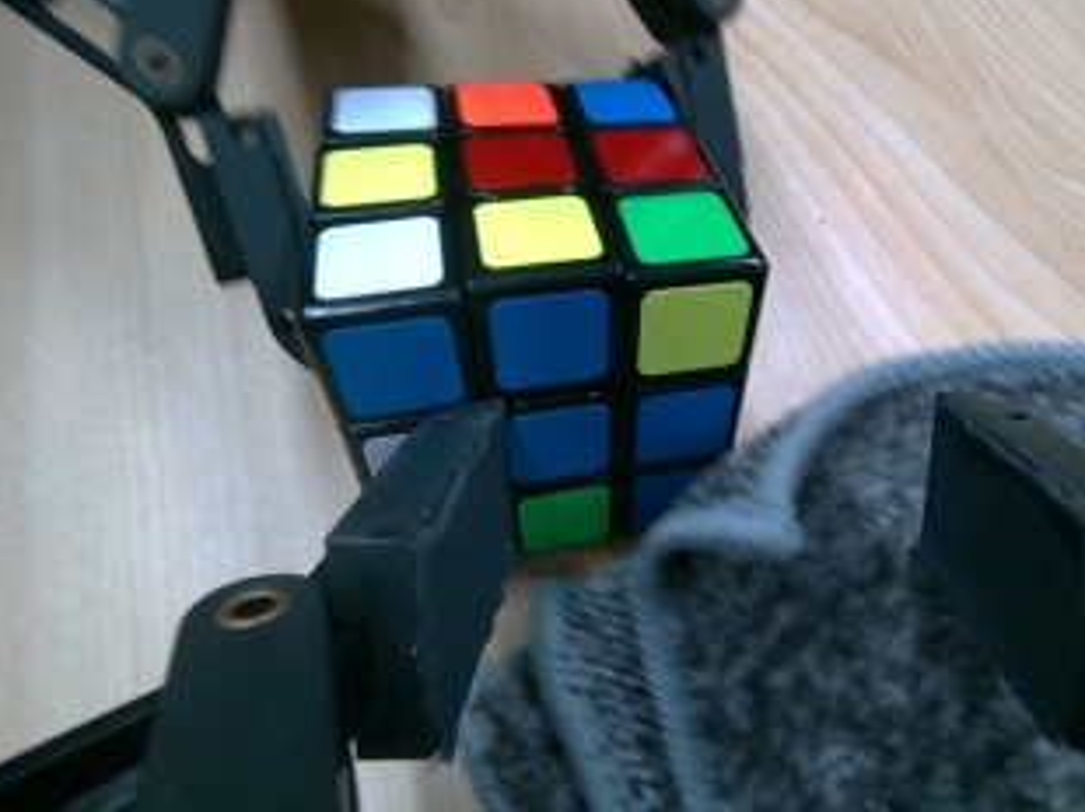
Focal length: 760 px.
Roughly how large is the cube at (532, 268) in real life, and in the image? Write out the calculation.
Real size ~ 7.5 cm
Endpoints: (518, 85), (554, 546)
Size in the image = sqrt((554 - 518)**2 + (546 - 85)**2) = 462 px
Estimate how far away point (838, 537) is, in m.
0.118
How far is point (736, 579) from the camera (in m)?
0.121
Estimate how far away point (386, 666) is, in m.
0.064
